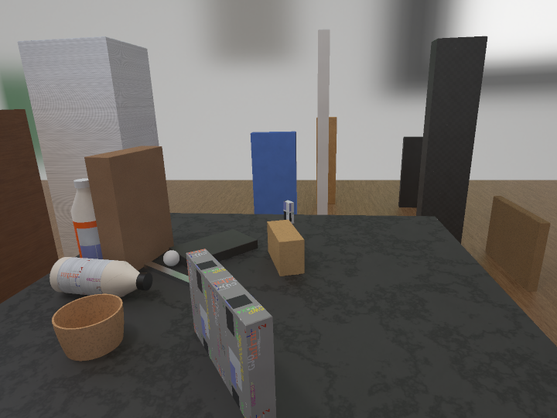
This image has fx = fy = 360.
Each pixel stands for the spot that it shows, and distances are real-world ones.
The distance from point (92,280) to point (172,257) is 16 centimeters.
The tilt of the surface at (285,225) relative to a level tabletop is 0°.
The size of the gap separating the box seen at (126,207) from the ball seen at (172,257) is 4 centimeters.
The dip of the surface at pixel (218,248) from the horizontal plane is 1°.
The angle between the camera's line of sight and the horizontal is 17°.
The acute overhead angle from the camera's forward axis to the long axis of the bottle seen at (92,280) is 77°.
